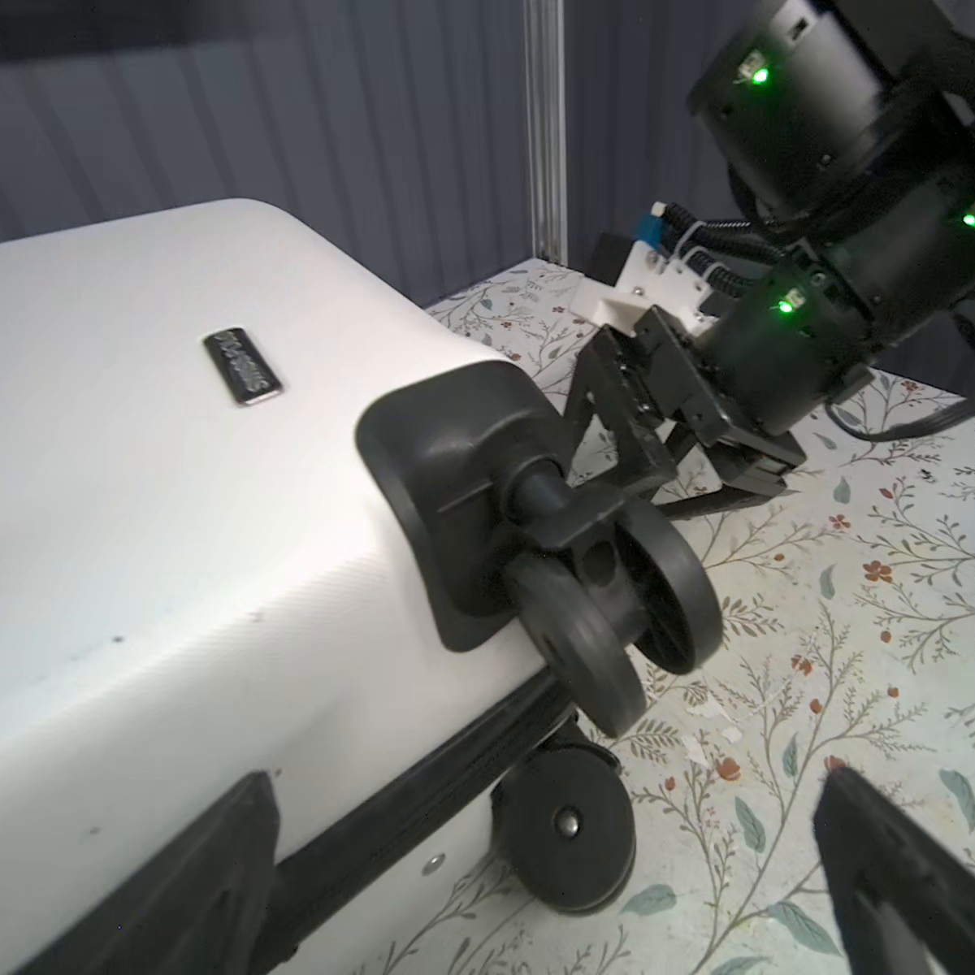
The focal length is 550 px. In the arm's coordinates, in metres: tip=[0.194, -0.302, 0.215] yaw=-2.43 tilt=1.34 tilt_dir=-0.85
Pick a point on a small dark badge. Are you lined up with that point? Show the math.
Small dark badge: at (243, 376)
Spot straight below the gripper: below the picture
Gap right in the picture ≈ -0.099 m
Gap up in the picture ≈ 0.125 m
Picture right, in the arm's axes = (cos(yaw), sin(yaw)) = (cos(-2.43), sin(-2.43)) = (-0.757, -0.653)
Picture up, in the arm's axes = (-sin(yaw), cos(yaw)) = (0.653, -0.757)
Move = gap right × picture right + gap up × picture up = -0.099 × (-0.757, -0.653) + 0.125 × (0.653, -0.757) = (0.157, -0.030) m
Target = tip + move = (0.194, -0.302) + (0.157, -0.030) = (0.351, -0.332) m
Length of the move = √(0.157² + (-0.030)²) = 0.160 m
Lined up (within 0.02 m)? 0.160 ≥ 0.02, so no
